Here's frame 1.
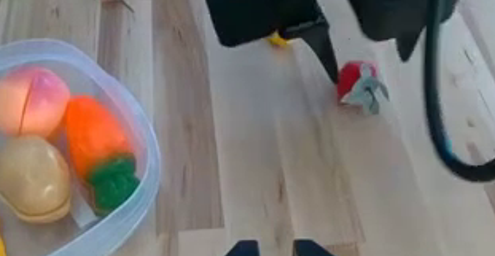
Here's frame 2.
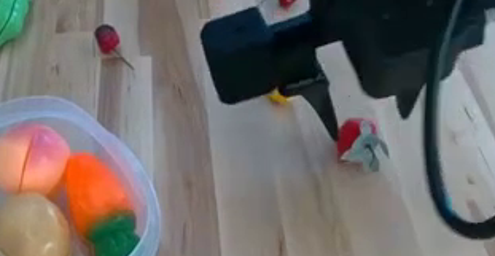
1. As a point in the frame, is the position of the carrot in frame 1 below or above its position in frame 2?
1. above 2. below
1
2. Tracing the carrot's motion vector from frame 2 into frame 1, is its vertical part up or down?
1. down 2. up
2
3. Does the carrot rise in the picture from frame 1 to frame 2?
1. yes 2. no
2
